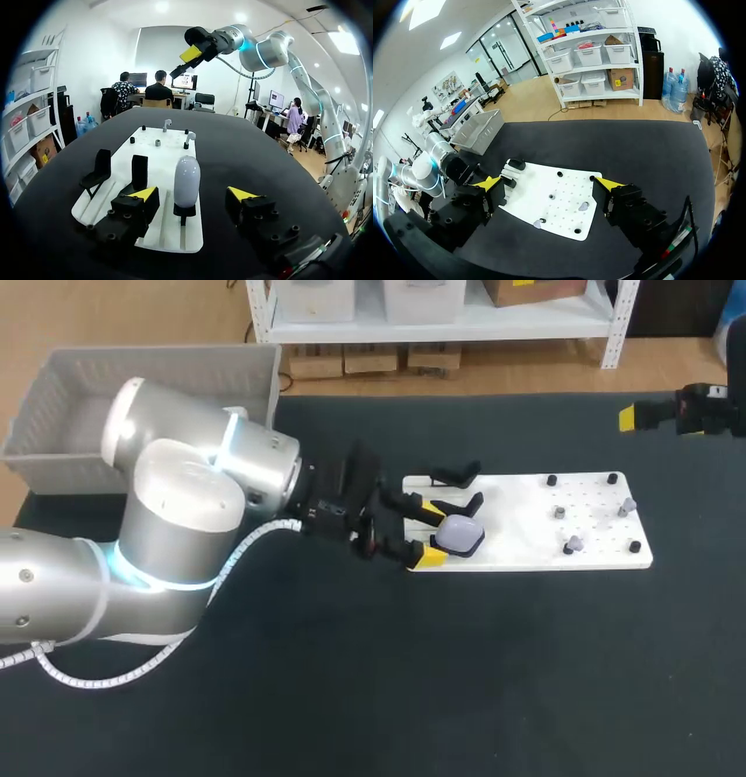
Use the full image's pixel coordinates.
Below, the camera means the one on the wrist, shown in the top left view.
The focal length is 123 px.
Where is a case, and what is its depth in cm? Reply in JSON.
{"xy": [187, 180], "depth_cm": 9.9}
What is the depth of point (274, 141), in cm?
40.3
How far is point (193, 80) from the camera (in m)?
2.313
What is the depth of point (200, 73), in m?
2.486
